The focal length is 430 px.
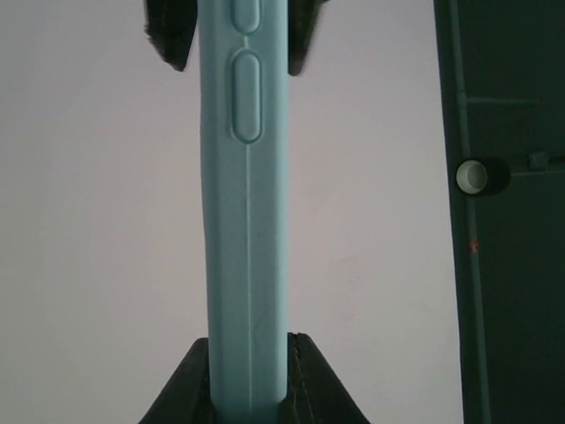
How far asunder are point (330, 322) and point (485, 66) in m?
2.338

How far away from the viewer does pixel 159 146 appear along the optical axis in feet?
1.696

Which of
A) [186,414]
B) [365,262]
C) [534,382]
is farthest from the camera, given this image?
[534,382]

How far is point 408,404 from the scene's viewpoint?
2.433 feet

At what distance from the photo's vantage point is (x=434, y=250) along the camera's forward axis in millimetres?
783

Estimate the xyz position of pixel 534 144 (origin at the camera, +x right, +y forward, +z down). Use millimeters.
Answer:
(1476, 2624, -400)

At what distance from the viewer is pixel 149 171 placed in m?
0.510

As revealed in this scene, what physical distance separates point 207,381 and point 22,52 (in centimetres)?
50.2

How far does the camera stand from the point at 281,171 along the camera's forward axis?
0.061 m

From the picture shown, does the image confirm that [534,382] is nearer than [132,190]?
No

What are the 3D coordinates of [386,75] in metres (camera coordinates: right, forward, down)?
(0.171, 0.723, -0.227)

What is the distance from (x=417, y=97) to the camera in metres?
0.762

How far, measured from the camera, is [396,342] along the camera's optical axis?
2.394 ft

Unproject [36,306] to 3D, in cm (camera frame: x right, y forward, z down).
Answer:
(-27.0, 44.2, 10.4)

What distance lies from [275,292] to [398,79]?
0.740 meters

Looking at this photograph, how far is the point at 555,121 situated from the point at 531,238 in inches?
26.71

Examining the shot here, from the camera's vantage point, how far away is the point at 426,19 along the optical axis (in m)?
0.778

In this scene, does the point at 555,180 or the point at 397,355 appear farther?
the point at 555,180

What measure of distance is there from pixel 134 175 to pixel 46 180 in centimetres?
9.8

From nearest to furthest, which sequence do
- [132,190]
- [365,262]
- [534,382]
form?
1. [132,190]
2. [365,262]
3. [534,382]

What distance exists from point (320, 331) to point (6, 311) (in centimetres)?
42.0

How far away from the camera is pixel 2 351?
424 millimetres

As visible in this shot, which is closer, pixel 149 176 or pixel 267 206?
pixel 267 206
